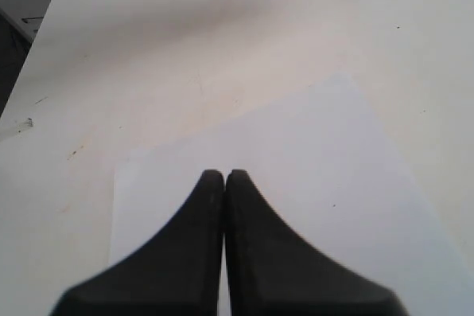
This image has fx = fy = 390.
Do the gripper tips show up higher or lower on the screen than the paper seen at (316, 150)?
The gripper tips are lower in the image.

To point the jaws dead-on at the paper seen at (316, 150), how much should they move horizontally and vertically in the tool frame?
The gripper should go 7.4 centimetres right and 6.1 centimetres down.

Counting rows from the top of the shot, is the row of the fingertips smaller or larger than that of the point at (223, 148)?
The row number is larger for the fingertips.

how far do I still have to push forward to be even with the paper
About 16.8 centimetres.

